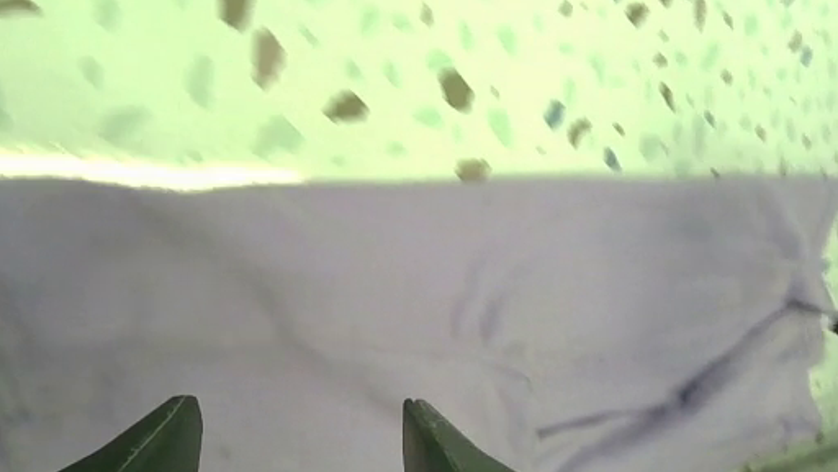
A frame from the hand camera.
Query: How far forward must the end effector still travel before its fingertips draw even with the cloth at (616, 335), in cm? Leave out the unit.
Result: 16.5
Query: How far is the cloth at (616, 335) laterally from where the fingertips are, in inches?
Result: 7.2 right
